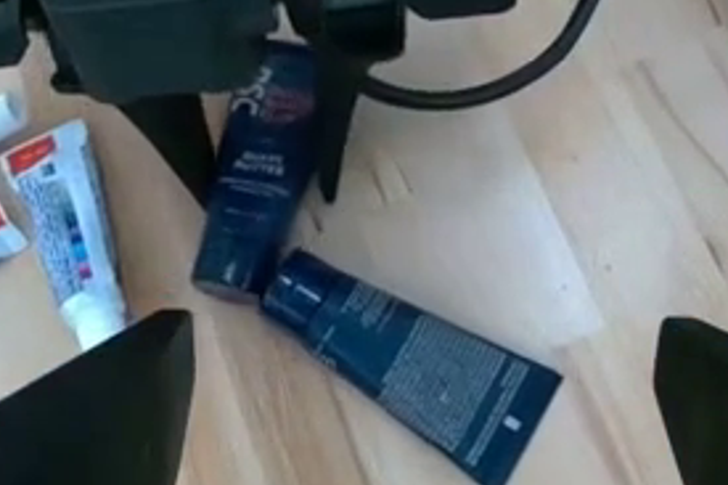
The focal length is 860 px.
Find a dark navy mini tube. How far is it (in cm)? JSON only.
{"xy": [469, 393], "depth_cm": 29.4}
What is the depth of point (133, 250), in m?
0.334
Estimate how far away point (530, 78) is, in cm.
32.3
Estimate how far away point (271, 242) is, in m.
0.308
